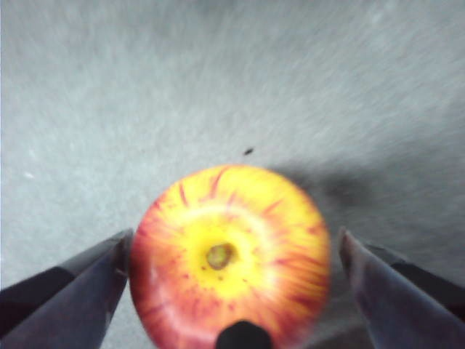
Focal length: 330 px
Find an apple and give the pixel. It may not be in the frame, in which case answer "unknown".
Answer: (228, 257)
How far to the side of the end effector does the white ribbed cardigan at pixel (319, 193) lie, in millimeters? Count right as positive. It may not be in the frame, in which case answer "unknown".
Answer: unknown
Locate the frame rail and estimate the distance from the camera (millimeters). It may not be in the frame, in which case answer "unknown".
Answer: unknown
